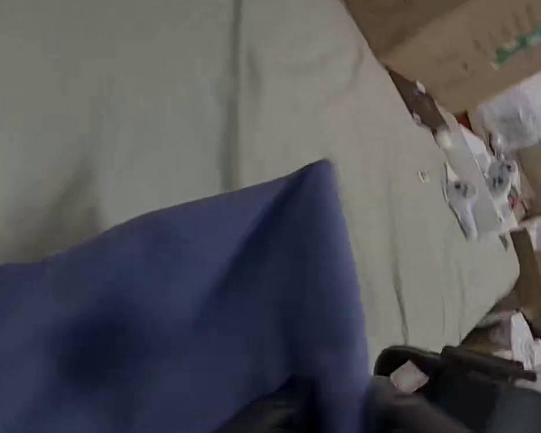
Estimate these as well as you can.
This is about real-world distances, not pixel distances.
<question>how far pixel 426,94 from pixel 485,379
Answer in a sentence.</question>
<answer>The distance from pixel 426,94 to pixel 485,379 is 87.8 cm.</answer>
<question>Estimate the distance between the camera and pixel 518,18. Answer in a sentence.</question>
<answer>Pixel 518,18 lies at roughly 53.4 cm from the camera.</answer>
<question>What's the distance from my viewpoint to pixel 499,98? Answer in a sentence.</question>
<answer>From where the picture was taken, pixel 499,98 is about 101.5 cm away.</answer>
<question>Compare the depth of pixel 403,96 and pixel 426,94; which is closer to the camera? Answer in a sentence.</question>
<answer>Between pixel 403,96 and pixel 426,94, the one that comes first in depth is pixel 403,96.</answer>
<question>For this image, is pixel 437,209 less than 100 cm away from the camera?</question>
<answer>yes</answer>
